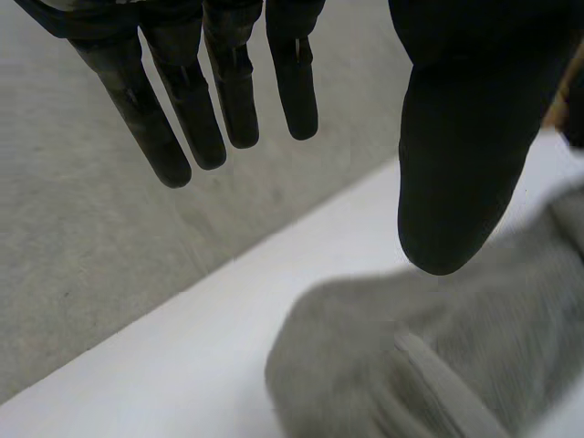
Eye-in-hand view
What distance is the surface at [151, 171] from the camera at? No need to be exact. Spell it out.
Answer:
sixty-three centimetres
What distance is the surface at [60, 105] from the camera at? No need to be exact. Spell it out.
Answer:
fifty-five centimetres
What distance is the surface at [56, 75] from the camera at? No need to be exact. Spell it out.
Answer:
fifty-five centimetres
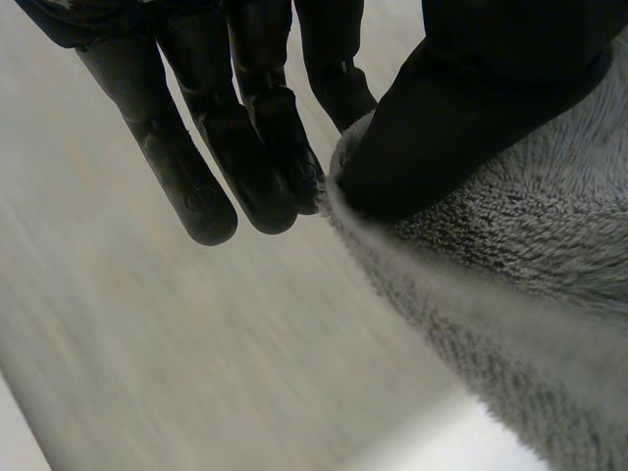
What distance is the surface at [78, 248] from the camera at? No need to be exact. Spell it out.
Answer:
fifty-five centimetres
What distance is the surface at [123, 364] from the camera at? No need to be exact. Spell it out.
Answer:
fifty-three centimetres
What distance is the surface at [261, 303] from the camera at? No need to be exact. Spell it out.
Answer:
fifty-six centimetres
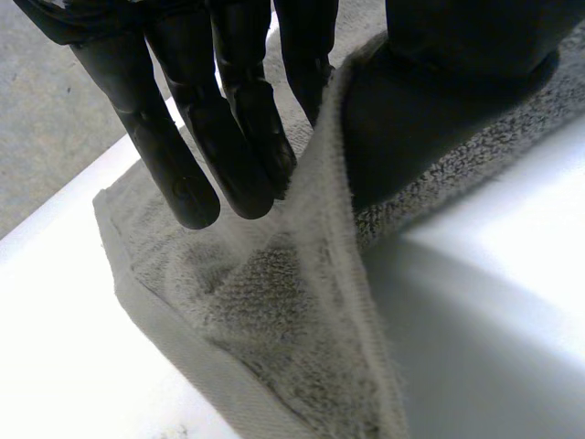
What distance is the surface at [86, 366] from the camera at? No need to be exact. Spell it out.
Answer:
nineteen centimetres
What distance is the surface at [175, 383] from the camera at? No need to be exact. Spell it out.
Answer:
fifteen centimetres
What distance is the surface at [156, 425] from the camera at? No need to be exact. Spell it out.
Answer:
fourteen centimetres
